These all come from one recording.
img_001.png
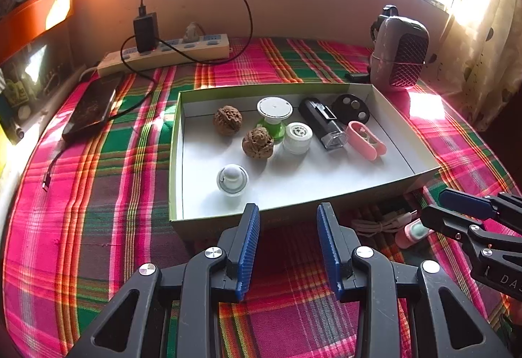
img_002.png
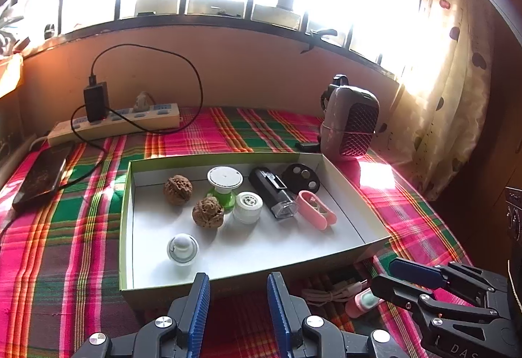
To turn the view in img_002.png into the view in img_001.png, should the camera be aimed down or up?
down

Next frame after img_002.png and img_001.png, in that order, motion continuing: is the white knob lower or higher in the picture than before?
higher

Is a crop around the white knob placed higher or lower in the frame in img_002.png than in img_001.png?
lower

